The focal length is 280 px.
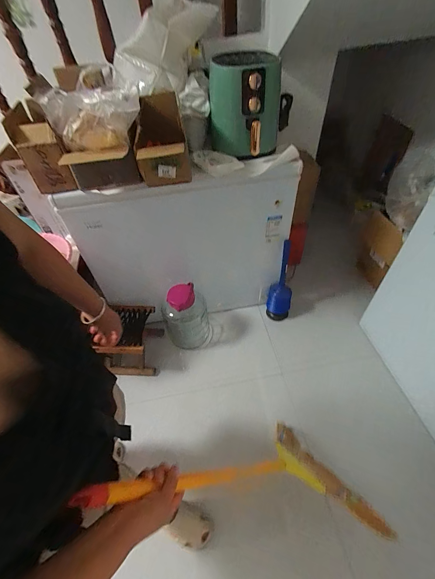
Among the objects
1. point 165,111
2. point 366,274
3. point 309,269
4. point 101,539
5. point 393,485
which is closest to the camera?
point 101,539

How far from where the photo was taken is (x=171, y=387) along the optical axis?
1.359 meters

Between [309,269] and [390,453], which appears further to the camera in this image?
[309,269]

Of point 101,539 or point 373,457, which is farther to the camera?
point 373,457

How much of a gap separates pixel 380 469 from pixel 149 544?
97.0cm

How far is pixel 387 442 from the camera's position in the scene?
120.7cm

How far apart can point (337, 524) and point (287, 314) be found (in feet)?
3.048

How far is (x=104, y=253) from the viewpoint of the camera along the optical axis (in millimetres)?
1192

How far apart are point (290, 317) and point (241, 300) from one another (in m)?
0.321

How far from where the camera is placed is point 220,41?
39.41 inches

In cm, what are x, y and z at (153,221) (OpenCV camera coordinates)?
(-25.4, -26.9, 110.6)

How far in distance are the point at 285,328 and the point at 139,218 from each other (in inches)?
37.56

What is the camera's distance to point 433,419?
1181 millimetres

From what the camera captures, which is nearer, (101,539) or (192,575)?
(101,539)

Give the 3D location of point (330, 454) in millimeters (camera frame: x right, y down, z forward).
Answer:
(493, 721, 1214)

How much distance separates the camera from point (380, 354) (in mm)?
1356

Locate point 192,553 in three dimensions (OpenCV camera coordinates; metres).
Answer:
(-0.094, 1.005, 1.062)

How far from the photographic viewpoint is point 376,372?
1342 millimetres

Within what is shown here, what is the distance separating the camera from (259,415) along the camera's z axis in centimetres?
124.3

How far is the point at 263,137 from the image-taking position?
3.443ft

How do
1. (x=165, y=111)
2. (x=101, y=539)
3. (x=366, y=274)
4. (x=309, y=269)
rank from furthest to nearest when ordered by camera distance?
(x=309, y=269) → (x=366, y=274) → (x=165, y=111) → (x=101, y=539)

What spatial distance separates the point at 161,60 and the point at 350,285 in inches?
60.79

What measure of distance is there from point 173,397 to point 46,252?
39.06 inches
